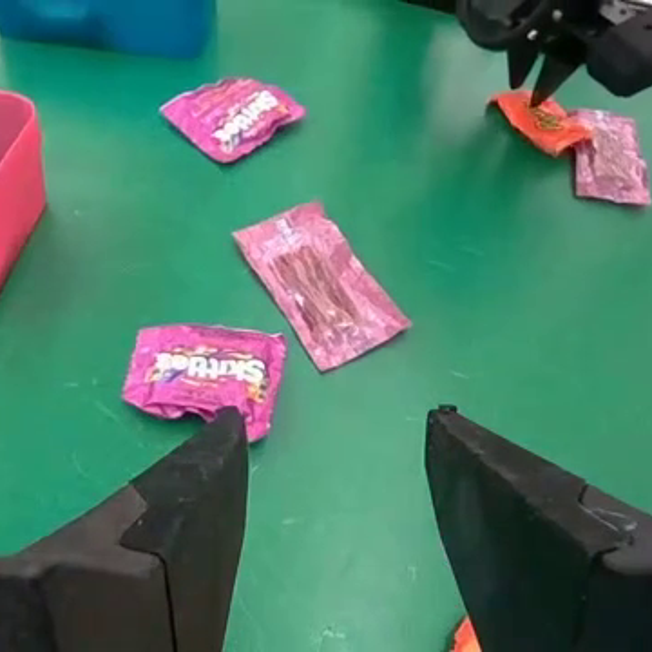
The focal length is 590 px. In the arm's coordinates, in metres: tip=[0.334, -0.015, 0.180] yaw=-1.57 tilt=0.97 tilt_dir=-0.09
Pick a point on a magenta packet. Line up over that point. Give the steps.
Magenta packet: pixel (339, 308)
Where the gripper would land: (261, 613)
Gap right in the picture ≈ 0.042 m
Gap up in the picture ≈ 0.165 m
Picture right, in the arm's axes = (cos(yaw), sin(yaw)) = (cos(-1.57), sin(-1.57)) = (0.001, -1.000)
Picture up, in the arm's axes = (-sin(yaw), cos(yaw)) = (1.000, 0.001)
Move = gap right · picture right + gap up · picture up = 0.042 · (0.001, -1.000) + 0.165 · (1.000, 0.001) = (0.165, -0.042) m
New position = tip + move = (0.334, -0.015) + (0.165, -0.042) = (0.499, -0.057) m
Distance to move = √(0.165² + (-0.042)²) = 0.170 m
Lined up before the move (within 0.02 m)? 0.170 ≥ 0.02, so no
